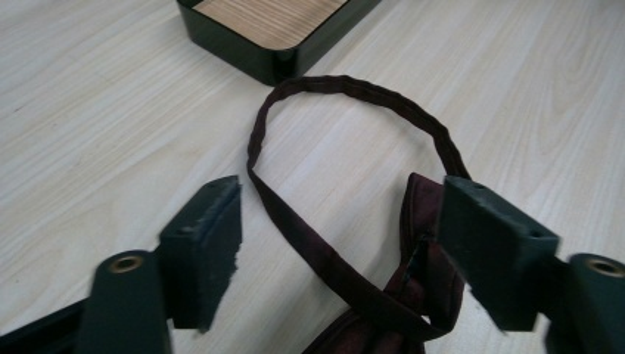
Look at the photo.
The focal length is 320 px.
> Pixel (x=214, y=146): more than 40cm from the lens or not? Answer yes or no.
No.
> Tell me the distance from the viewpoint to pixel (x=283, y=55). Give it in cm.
19.2cm.
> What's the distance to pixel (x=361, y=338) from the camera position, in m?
0.136m.
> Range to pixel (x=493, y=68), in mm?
240mm.
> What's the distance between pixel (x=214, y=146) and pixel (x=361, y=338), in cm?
12.8cm.
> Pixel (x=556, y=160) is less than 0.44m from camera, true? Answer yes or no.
Yes.
